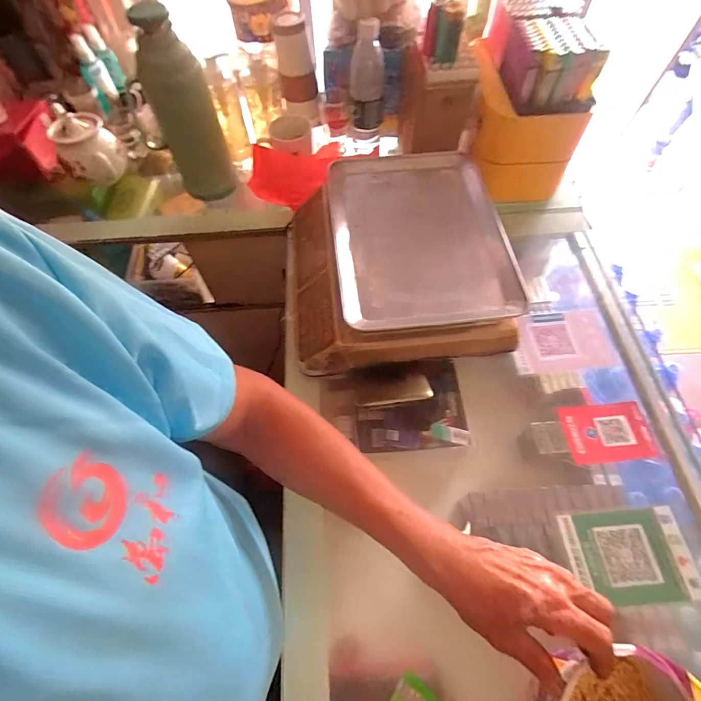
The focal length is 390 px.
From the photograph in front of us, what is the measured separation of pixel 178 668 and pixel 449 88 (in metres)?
0.784

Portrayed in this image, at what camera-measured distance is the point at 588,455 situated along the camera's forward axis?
1.712 ft

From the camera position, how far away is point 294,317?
0.601m

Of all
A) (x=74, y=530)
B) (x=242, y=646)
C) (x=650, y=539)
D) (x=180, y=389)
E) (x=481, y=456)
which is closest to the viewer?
(x=74, y=530)

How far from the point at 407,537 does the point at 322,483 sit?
89mm

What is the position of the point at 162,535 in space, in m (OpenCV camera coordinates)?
(-0.108, 0.106, 0.226)

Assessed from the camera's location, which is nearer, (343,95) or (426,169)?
(426,169)

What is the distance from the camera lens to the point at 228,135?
780 mm

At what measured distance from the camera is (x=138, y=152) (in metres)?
0.804

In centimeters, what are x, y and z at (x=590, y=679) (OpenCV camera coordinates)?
(21.7, 29.7, 35.6)

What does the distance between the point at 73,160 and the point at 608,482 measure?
108.6cm

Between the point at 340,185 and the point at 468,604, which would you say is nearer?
the point at 468,604

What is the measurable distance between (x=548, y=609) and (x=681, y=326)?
6.085 feet

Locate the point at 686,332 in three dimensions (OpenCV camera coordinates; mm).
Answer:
(1399, -76, 1640)

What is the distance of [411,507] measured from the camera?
0.374 metres

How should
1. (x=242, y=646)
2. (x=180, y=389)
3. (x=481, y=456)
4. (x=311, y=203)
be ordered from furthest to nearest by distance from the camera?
(x=481, y=456) → (x=311, y=203) → (x=242, y=646) → (x=180, y=389)

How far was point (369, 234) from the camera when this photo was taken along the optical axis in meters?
0.720

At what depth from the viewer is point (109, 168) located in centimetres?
72.2

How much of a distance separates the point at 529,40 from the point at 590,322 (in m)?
0.426

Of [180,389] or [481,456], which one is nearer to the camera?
[180,389]

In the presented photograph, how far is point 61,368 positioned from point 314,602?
559 millimetres

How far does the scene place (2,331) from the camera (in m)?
0.178

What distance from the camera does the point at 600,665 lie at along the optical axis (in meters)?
0.305
